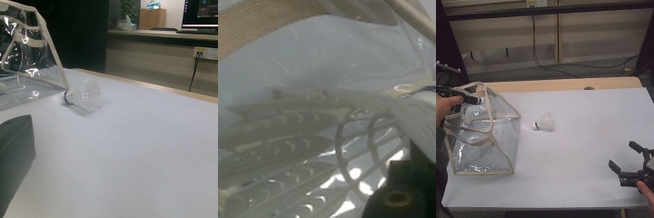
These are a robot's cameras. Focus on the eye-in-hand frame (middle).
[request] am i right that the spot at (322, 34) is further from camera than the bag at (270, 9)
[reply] Yes
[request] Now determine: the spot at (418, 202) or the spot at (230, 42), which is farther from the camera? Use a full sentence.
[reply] Comparing how far the spot at (418, 202) and the spot at (230, 42) are from the camera, the farther is the spot at (230, 42).
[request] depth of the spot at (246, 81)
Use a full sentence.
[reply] The camera sees the spot at (246, 81) at a depth of 34.1 centimetres.
